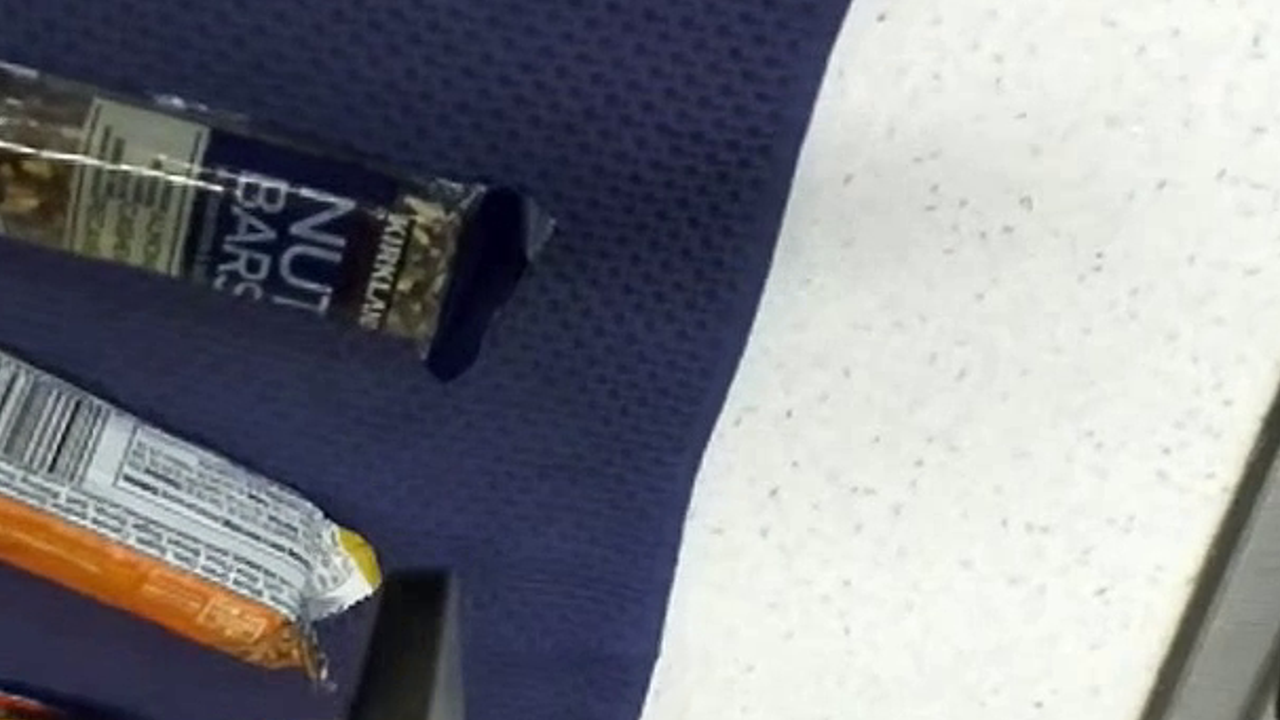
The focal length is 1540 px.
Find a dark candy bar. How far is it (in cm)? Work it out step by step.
Pixel: (142, 182)
Endpoints: (119, 263), (163, 100)
Size in pixels = √((163 − 119)² + (263 − 100)²) = 169 px
Real size ≈ 3.5 cm
Depth = focal length × real size / size in pixels = 1540 × 3.5 / 169 = 31.9 cm
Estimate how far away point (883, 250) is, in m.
0.35
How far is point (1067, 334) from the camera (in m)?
0.37
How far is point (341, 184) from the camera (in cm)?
31.9
